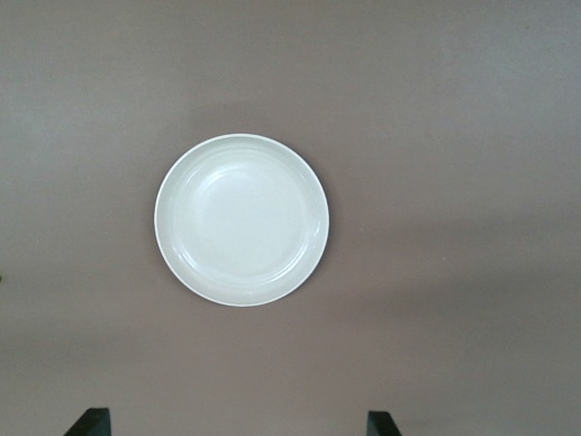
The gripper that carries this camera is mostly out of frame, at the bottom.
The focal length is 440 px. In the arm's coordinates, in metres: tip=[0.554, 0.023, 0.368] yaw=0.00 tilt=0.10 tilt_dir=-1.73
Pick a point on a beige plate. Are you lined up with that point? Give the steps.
Beige plate: at (242, 220)
Spot straight below the gripper: (264, 246)
Gap right in the image ≈ -0.026 m
Gap up in the image ≈ 0.031 m
Image right, in the arm's axes = (cos(yaw), sin(yaw)) = (cos(0.00), sin(0.00)) = (1.000, 0.000)
Image up, in the arm's axes = (-sin(yaw), cos(yaw)) = (0.000, 1.000)
Move = gap right × image right + gap up × image up = -0.026 × (1.000, 0.000) + 0.031 × (0.000, 1.000) = (-0.026, 0.031) m
Goal = tip + move = (0.554, 0.023) + (-0.026, 0.031) = (0.528, 0.054) m
Distance to move = √((-0.026)² + 0.031²) = 0.040 m
Lined up (within 0.02 m)? 0.040 ≥ 0.02, so no
